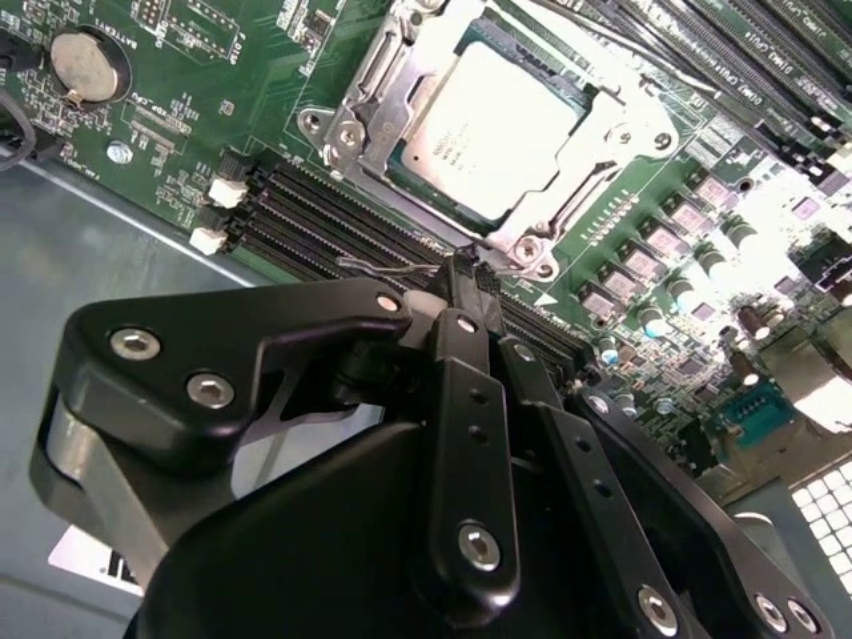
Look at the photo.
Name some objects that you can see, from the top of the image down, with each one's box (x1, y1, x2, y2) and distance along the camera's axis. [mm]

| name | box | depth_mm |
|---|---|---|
| green motherboard | [0, 0, 852, 439] | 163 |
| black memory slot | [686, 0, 845, 109] | 142 |
| black memory slot | [631, 0, 812, 125] | 145 |
| metal CPU socket bracket | [298, 0, 679, 282] | 159 |
| black memory slot | [242, 165, 586, 374] | 188 |

